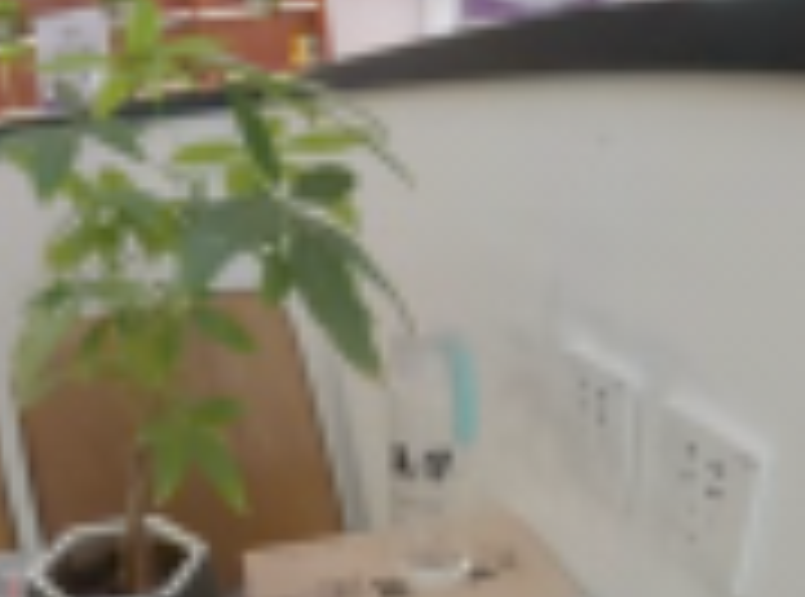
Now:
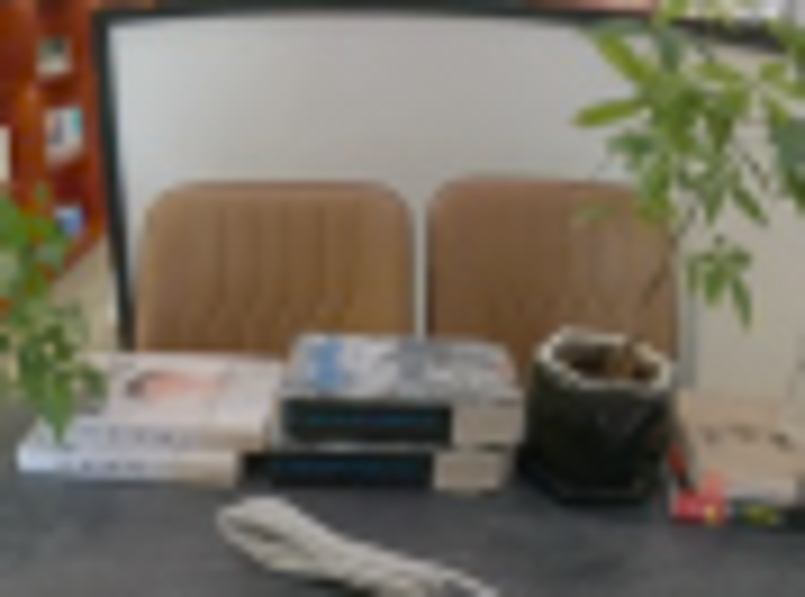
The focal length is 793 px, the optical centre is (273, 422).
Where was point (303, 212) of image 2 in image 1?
out of view
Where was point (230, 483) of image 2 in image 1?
out of view
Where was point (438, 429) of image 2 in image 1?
out of view
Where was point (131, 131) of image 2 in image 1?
out of view
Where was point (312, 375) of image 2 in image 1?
out of view
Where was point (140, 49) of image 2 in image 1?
out of view
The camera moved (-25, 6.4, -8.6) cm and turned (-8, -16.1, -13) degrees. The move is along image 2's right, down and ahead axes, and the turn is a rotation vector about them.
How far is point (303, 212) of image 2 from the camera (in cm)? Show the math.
Match in image 1: out of view, so can't triangulate
Depth ≈ 112.9 cm
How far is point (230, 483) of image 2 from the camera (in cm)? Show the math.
Match in image 1: out of view, so can't triangulate
Depth ≈ 69.9 cm
